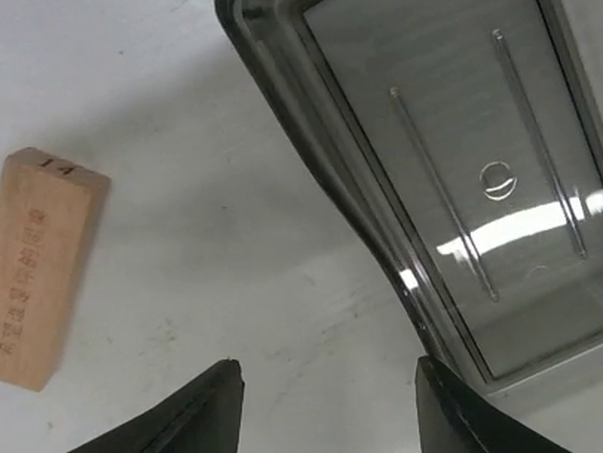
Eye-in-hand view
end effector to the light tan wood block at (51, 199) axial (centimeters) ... 4.4
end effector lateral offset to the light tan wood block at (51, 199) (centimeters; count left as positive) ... 7.8
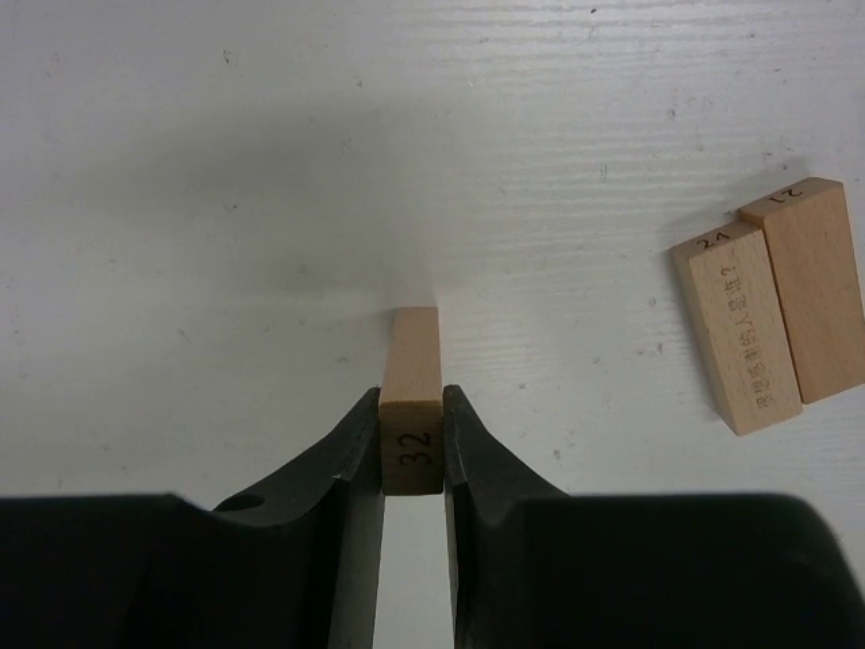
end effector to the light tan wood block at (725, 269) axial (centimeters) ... 4.1
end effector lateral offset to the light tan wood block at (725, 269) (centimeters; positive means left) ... -9.8
